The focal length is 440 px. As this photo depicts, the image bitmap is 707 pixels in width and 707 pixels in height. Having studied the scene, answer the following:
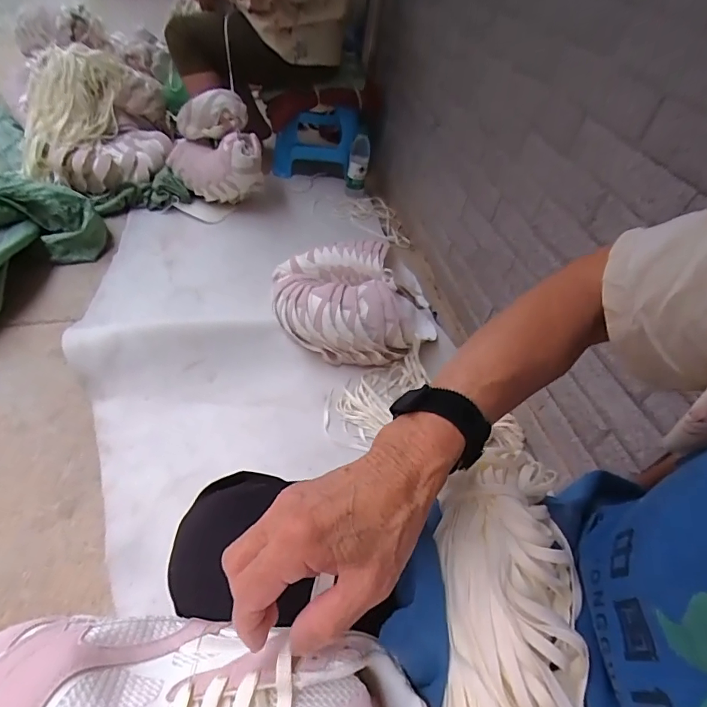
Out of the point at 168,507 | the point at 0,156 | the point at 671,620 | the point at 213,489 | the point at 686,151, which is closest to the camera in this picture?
the point at 671,620

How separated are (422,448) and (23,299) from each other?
1.21 metres

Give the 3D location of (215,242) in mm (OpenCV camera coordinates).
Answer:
(-448, -360, 1448)

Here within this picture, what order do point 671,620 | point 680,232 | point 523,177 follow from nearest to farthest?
point 671,620
point 680,232
point 523,177

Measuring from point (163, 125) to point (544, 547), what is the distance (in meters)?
1.78

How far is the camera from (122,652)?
24.7cm

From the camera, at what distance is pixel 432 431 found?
0.26 meters

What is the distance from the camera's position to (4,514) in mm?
750

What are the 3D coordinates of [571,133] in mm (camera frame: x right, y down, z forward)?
(372, -376, 760)

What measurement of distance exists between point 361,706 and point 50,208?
1.35 m

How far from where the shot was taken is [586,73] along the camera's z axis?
699 millimetres

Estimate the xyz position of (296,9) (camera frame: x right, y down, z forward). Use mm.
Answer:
(-169, -1016, 1312)

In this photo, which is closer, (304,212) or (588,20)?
(588,20)

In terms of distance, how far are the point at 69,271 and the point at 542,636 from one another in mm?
1318

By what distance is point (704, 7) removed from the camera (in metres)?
0.52

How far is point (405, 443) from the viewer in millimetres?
261

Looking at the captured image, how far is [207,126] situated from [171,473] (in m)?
1.04

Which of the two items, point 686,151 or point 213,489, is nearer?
point 213,489

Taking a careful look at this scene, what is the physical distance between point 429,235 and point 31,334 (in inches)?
43.72

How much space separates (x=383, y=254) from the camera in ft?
3.66

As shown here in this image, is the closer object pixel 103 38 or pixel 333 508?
pixel 333 508

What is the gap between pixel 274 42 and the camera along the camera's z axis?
4.340 feet

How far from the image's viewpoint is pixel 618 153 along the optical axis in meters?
0.65
